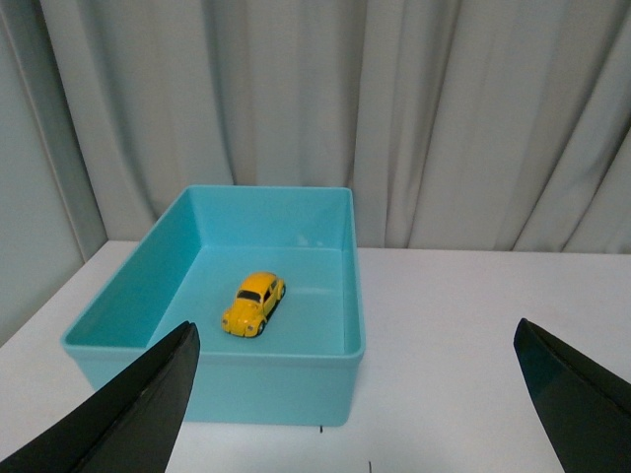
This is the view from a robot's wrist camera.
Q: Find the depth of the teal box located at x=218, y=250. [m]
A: Maybe 0.590 m.
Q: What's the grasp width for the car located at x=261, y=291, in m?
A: Just about 0.047 m.
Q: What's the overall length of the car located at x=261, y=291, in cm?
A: My estimate is 8.1 cm.
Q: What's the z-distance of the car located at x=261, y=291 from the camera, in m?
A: Maybe 0.436 m.
